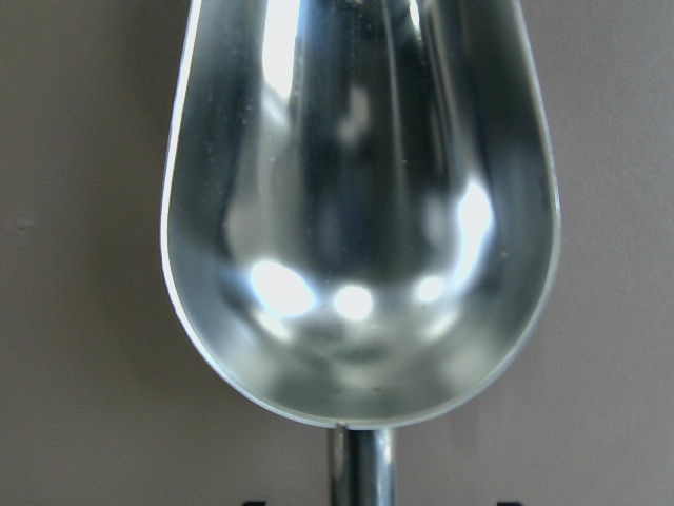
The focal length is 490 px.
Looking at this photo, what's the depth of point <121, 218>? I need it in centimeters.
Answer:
Looks like 15 centimetres.
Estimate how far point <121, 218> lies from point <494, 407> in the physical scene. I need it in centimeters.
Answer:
I'd say 14 centimetres.
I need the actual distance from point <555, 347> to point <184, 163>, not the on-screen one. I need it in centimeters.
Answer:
That's roughly 13 centimetres.
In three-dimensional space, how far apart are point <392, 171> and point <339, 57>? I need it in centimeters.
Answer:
They're about 3 centimetres apart.
